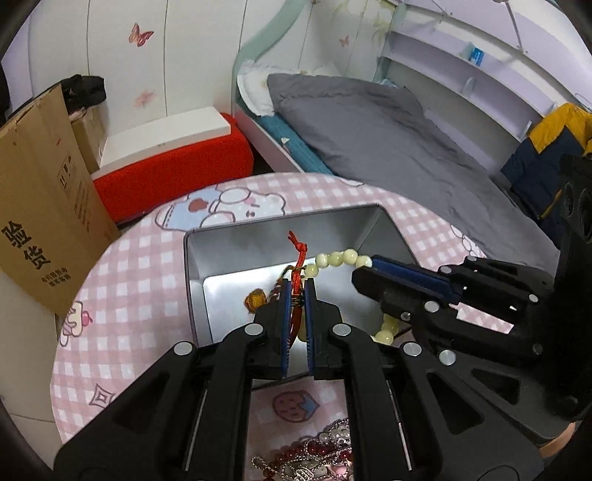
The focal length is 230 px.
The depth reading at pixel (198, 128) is 908 millimetres.
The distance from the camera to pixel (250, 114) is 1005 millimetres.
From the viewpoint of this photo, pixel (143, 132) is 850 millimetres away.
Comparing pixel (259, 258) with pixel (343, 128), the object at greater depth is pixel (343, 128).
